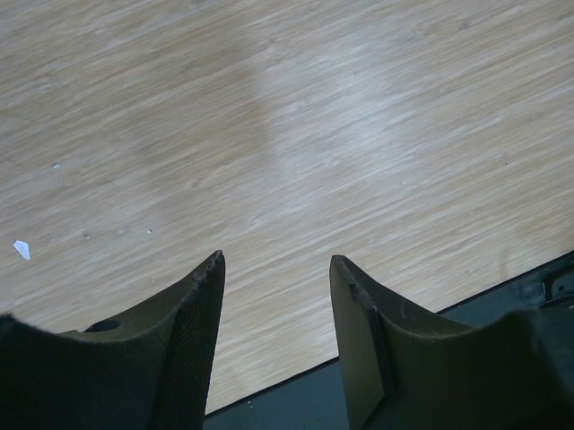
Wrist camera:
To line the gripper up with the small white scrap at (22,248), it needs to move 0.193 meters left.
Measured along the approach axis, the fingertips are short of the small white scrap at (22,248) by 0.068 meters.
